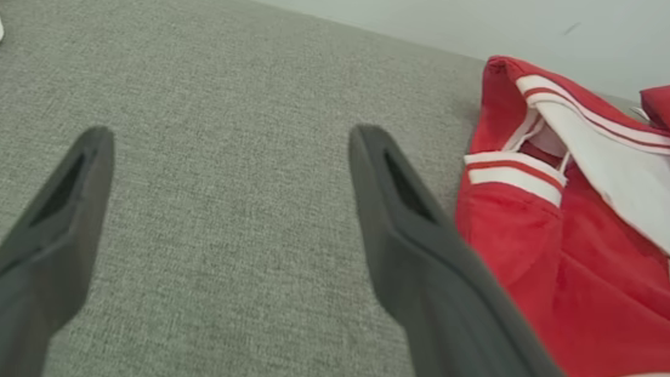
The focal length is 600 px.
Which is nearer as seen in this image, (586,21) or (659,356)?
(659,356)

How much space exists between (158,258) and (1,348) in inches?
5.54

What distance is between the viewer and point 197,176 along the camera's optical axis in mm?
236

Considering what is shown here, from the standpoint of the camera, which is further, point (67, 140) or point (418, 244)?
point (67, 140)

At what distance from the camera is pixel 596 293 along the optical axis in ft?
0.768

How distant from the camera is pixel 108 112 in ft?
0.811

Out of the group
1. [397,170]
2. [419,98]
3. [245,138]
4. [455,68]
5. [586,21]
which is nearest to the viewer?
[397,170]

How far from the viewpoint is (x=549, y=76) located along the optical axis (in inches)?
12.61

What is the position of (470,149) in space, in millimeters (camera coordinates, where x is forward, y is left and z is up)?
(313, -66, 20)

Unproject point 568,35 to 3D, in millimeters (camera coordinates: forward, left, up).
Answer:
(617, -228, 152)

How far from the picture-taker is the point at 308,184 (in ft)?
0.833

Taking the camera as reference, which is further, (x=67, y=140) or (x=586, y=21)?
(x=586, y=21)

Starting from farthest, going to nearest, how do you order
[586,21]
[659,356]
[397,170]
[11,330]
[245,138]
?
[586,21] > [245,138] > [659,356] > [397,170] > [11,330]

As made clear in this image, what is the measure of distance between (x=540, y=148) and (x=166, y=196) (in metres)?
0.185

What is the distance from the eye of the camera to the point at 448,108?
0.348 meters

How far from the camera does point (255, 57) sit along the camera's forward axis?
32.7cm

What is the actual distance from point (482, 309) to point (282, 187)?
177mm

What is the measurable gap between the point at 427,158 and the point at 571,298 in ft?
0.293

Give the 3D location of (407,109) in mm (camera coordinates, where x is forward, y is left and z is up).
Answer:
(329, -38, 42)

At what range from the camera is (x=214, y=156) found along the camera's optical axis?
0.248 metres

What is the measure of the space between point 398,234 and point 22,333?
0.048m

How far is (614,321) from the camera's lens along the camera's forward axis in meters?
0.228
